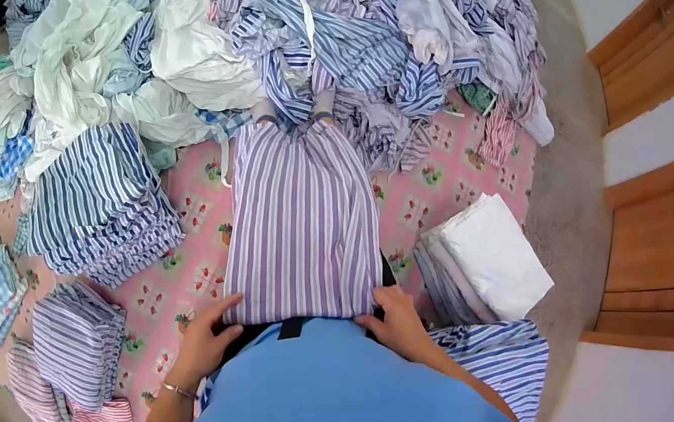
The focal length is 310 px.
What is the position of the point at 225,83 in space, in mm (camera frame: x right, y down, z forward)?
(-293, -352, 757)

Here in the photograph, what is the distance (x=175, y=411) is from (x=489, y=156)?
1146mm

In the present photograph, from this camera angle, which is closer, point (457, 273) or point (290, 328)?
point (290, 328)

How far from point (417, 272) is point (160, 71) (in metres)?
0.970

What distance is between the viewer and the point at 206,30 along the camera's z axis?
711 mm

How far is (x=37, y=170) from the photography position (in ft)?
2.083

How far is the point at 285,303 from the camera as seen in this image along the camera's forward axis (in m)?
0.448

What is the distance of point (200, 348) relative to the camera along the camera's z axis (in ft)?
1.190

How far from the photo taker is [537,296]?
65.4cm

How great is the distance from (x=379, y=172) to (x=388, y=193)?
7.0cm

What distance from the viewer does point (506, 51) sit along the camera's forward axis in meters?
0.886

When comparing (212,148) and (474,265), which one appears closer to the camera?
(474,265)

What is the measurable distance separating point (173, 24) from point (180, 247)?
69.1 cm

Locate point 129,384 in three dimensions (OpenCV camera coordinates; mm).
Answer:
(-626, 554, 696)

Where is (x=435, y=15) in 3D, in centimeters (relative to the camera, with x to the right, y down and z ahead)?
(25.6, -46.6, 61.9)

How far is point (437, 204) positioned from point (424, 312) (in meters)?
0.337

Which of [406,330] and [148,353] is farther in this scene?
[148,353]

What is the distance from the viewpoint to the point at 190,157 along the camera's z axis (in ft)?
2.813

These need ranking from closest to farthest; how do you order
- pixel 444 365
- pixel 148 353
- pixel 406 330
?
1. pixel 444 365
2. pixel 406 330
3. pixel 148 353

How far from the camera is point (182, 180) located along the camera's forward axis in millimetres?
847

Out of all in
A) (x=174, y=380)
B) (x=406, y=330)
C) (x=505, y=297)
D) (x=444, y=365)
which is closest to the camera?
(x=174, y=380)

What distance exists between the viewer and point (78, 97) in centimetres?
62.8

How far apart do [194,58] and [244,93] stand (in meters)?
0.183
